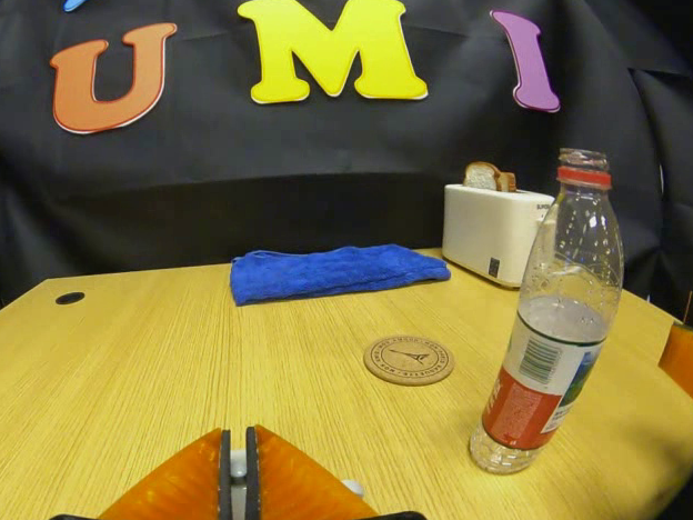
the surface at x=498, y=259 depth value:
51.5 centimetres.
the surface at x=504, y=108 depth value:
66.3 centimetres.
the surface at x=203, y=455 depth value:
10.6 centimetres.
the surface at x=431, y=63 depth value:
61.7 centimetres.
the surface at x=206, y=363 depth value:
30.5 centimetres.
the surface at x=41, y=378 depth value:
22.9 centimetres.
